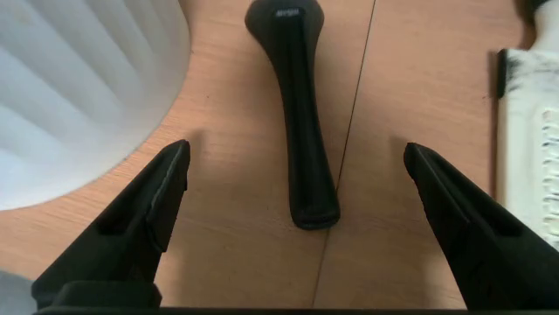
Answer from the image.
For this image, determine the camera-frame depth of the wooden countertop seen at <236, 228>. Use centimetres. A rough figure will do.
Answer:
13 centimetres
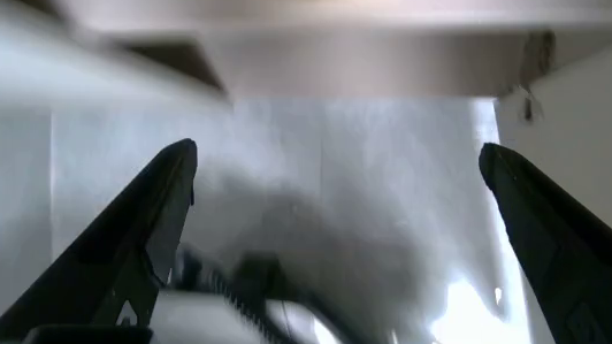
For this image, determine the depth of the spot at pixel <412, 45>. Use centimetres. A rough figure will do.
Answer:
49 centimetres
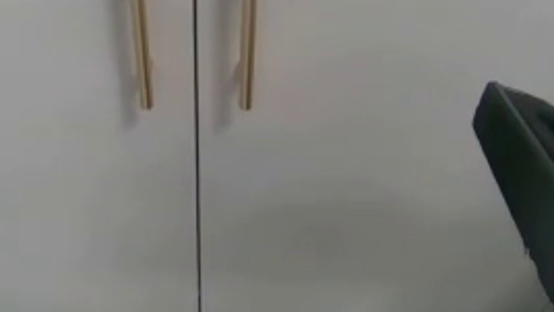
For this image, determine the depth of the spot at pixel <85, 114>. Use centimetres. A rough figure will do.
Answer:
55 centimetres
